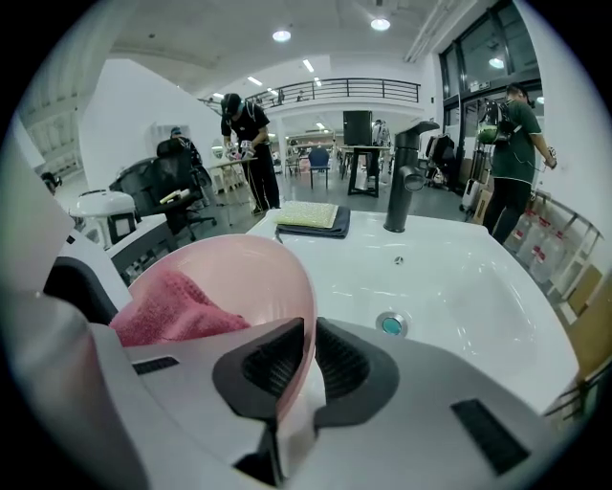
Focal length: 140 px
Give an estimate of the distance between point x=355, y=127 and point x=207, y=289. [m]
2.208 m

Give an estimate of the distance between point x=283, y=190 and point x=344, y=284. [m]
2.882 m

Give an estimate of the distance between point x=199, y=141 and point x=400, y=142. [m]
4.220 m

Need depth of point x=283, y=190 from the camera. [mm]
2766 mm

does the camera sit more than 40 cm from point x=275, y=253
No

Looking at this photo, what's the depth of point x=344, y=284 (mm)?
215 mm

